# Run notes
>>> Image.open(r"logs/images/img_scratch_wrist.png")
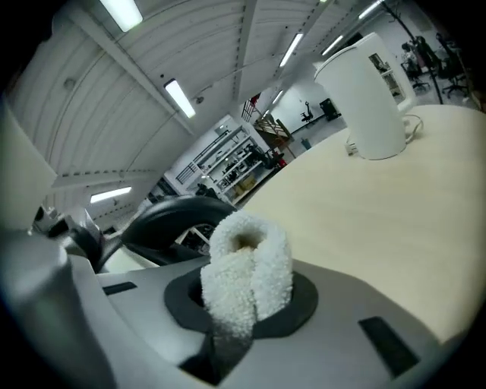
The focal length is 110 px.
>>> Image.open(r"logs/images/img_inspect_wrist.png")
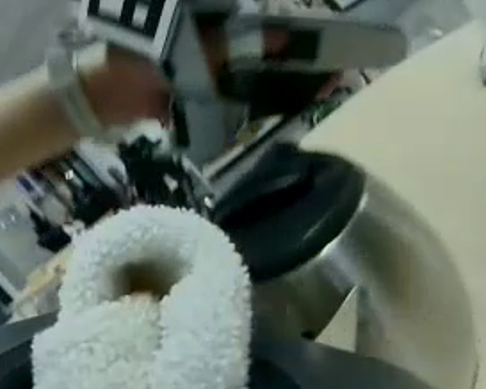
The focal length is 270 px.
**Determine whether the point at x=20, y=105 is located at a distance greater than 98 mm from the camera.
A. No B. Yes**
B

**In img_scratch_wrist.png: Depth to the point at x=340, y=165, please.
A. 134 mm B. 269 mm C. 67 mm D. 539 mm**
B

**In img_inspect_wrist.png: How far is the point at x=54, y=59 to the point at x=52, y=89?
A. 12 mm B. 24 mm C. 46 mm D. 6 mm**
B

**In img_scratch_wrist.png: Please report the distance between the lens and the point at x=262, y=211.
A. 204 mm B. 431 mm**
B

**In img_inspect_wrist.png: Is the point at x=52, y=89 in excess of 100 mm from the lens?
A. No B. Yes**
B

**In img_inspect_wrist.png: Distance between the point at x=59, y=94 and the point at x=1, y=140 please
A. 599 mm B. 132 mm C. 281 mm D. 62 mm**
D

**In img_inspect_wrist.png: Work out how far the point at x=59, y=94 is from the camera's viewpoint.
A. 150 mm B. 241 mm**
A

